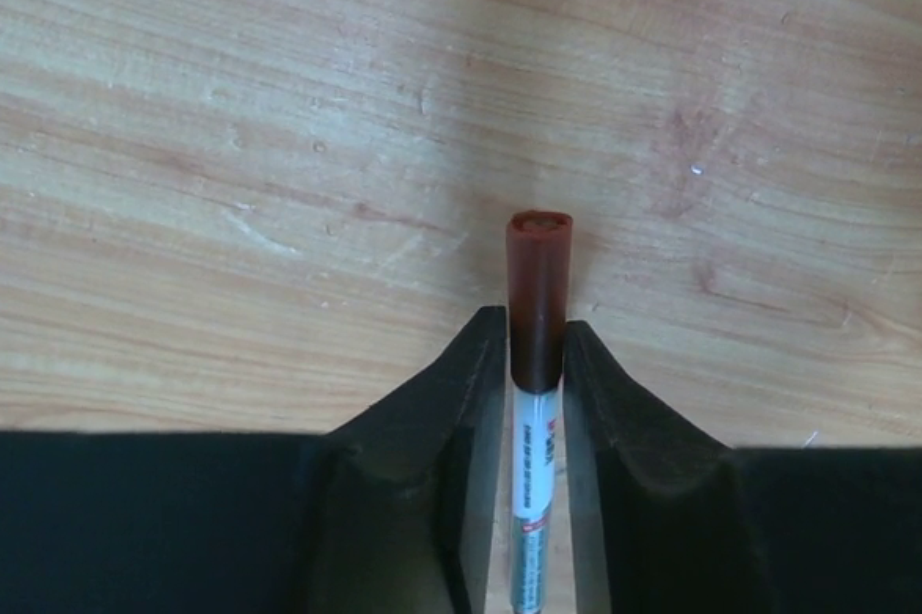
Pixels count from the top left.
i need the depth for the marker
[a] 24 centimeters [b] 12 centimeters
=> [b] 12 centimeters
